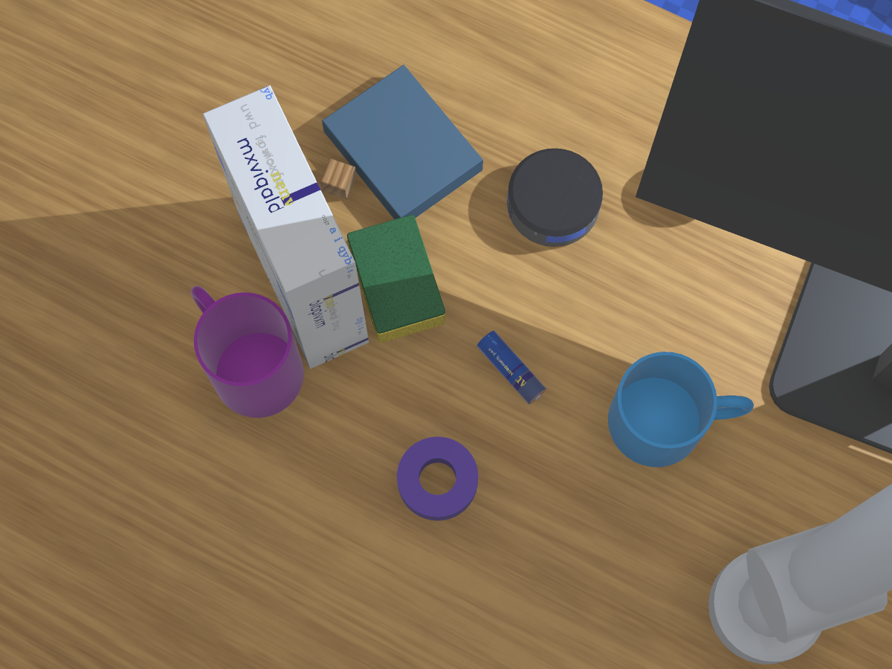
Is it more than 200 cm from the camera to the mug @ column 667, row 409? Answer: No
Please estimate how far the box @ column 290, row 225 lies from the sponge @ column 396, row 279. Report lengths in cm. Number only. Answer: 20
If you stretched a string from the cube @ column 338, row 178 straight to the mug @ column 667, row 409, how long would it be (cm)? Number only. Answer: 36
